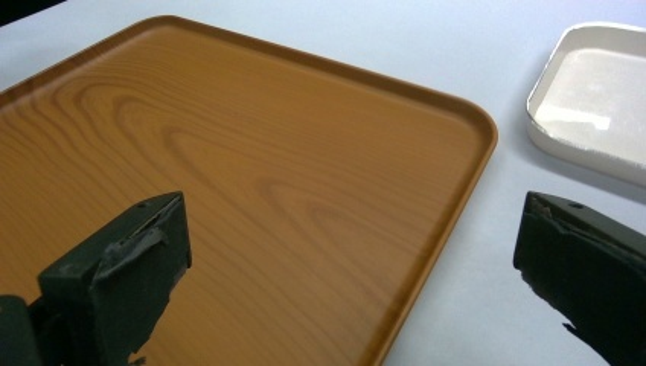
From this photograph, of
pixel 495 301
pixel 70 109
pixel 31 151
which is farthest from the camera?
pixel 70 109

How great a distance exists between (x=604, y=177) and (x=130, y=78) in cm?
37.3

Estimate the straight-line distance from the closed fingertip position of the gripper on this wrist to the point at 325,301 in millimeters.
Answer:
69

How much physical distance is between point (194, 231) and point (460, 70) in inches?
9.23

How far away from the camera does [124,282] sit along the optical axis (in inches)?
2.45

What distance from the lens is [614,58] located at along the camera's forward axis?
257 millimetres

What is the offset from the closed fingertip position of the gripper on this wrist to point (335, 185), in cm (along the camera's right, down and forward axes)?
(-0.1, -0.5, 9.0)

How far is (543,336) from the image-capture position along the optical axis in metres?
0.14

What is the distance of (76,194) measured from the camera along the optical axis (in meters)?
0.22

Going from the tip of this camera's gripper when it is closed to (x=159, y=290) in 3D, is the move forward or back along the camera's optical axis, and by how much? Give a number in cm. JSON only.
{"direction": "back", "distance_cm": 3.9}

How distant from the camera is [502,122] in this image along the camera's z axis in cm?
22.6

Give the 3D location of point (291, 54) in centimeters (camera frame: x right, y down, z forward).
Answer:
(-2.7, -11.2, 28.9)

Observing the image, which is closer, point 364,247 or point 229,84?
point 364,247

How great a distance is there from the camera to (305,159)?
218 mm

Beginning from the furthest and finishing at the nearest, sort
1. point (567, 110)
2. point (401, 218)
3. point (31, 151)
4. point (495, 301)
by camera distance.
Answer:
point (31, 151)
point (567, 110)
point (401, 218)
point (495, 301)

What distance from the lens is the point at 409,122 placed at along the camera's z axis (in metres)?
0.23

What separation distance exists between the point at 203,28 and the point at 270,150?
0.659ft

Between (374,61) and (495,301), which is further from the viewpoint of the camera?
(374,61)

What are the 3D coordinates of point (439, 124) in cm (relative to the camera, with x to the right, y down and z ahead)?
(8.0, -4.0, 22.6)

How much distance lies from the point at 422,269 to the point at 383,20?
26.9cm

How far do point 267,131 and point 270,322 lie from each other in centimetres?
13.3

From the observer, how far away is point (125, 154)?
240 mm

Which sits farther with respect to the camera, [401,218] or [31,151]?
[31,151]

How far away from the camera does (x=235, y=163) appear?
0.730ft

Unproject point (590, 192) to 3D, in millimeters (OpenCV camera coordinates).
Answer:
(151, 6, 185)

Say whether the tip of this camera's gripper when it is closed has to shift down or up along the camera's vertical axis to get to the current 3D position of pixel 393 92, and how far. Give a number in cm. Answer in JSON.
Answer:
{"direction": "up", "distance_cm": 7.4}

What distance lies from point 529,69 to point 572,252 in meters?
0.24
